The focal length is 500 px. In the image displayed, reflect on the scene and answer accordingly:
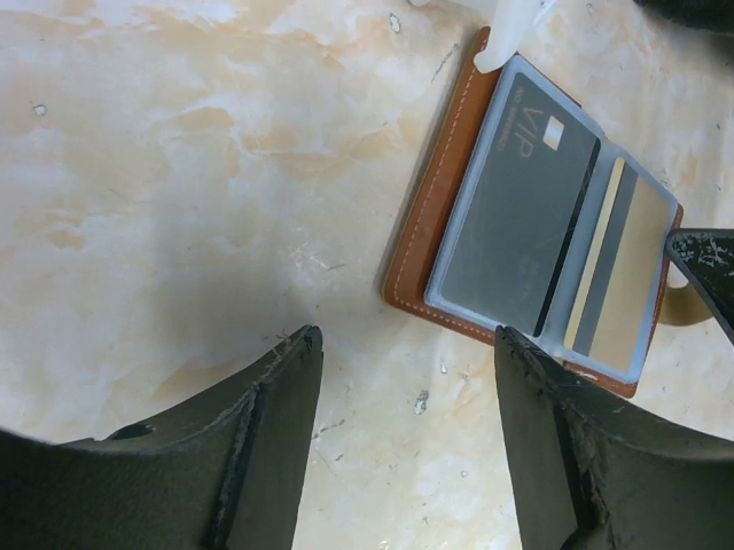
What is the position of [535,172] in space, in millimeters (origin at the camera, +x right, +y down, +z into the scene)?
(64, -39, 182)

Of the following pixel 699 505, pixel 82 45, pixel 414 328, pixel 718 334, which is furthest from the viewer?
pixel 718 334

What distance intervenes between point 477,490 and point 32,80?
195mm

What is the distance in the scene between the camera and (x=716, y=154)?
0.864 ft

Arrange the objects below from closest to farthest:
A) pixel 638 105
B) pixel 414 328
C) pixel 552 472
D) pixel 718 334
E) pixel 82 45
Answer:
pixel 552 472 < pixel 82 45 < pixel 414 328 < pixel 638 105 < pixel 718 334

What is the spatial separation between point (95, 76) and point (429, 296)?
0.11 m

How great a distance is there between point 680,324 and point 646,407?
0.166 feet

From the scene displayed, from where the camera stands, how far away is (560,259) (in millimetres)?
192

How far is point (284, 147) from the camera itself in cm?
14.5

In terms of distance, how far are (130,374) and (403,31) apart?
0.428 ft

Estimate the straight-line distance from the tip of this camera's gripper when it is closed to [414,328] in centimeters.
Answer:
2.6

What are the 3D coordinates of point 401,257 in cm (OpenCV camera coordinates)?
(1.2, -0.6, 16.4)

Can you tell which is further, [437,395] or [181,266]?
[437,395]

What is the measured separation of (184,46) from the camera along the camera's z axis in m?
0.13

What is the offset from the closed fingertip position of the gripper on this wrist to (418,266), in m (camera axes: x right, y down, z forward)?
(0.006, -0.022, 0.017)

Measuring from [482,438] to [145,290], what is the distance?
0.14 m

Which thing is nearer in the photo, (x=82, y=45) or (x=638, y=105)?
(x=82, y=45)

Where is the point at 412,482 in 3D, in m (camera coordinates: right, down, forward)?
(0.017, 0.076, 0.181)

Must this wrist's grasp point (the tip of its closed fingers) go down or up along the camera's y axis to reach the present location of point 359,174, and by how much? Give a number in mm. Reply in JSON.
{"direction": "up", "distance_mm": 51}

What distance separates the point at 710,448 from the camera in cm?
5.9

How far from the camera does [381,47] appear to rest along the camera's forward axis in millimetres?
157

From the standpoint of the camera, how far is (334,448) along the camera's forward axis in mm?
163

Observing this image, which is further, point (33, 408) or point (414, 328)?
point (414, 328)

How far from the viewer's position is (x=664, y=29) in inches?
9.00

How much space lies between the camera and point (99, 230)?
0.411 ft

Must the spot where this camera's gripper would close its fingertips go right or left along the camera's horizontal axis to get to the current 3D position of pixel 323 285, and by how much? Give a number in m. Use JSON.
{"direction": "left", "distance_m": 0.025}

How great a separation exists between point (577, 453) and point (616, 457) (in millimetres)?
14
